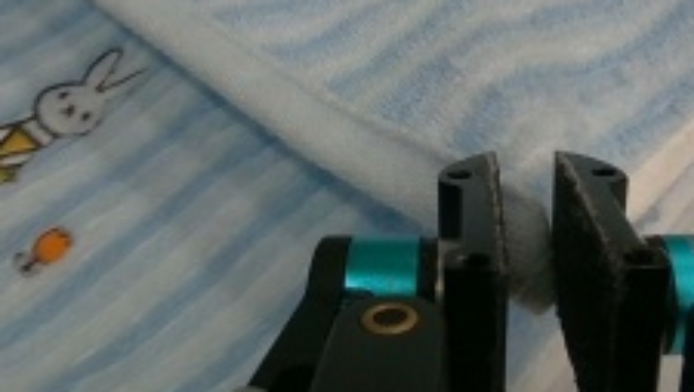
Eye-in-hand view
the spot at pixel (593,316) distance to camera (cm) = 7.9
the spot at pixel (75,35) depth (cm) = 19.7
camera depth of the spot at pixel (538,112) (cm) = 14.3
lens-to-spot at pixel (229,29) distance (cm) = 17.9
